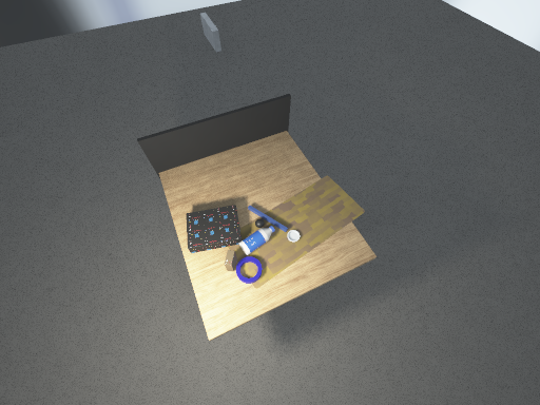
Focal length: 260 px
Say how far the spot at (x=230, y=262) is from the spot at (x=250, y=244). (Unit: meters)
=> 0.117 metres.
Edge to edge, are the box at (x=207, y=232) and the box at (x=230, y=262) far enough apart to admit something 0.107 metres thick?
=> No.
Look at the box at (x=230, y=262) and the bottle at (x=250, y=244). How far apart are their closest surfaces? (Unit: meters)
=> 0.040 metres.
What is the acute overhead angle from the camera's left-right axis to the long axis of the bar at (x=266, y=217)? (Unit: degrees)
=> 35°.
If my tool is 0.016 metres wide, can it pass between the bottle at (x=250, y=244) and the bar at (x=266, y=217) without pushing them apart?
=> Yes.
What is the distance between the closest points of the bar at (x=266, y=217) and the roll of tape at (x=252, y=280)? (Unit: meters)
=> 0.185 metres.
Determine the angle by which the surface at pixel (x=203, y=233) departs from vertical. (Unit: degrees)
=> 90°.
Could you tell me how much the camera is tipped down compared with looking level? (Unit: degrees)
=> 58°.
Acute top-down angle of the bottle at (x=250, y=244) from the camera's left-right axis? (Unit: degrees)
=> 38°.
